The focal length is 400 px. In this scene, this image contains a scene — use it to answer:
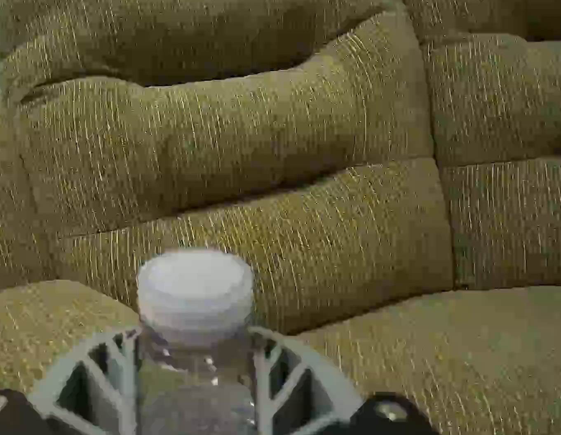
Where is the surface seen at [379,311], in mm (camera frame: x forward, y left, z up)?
(624, -150, -139)

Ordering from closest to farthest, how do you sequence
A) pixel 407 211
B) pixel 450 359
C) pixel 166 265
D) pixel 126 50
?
pixel 166 265
pixel 450 359
pixel 126 50
pixel 407 211

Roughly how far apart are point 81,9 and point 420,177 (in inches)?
22.58

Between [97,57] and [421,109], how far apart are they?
513mm

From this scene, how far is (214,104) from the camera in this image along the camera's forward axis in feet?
1.91

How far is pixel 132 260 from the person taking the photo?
514mm

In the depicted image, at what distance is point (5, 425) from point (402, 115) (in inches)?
26.56

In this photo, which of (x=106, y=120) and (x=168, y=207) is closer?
(x=106, y=120)

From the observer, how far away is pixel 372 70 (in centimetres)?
65.2

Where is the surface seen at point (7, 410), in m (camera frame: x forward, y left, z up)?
(0.066, 0.052, -0.038)

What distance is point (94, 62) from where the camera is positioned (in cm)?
52.8

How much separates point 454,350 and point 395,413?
0.44 m

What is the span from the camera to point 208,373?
93 millimetres

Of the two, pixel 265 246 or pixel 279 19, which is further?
pixel 279 19

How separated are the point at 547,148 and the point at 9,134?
0.85 metres

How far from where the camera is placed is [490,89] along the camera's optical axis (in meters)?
0.66

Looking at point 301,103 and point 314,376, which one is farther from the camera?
point 301,103

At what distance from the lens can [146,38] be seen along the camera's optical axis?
22.02 inches

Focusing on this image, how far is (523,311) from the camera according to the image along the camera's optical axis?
0.55 metres

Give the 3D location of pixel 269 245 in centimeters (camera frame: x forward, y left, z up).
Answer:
(57.5, 1.2, -3.8)

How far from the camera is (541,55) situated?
653 millimetres

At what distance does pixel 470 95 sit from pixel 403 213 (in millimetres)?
226

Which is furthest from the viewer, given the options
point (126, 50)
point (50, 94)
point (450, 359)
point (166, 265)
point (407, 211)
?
point (407, 211)
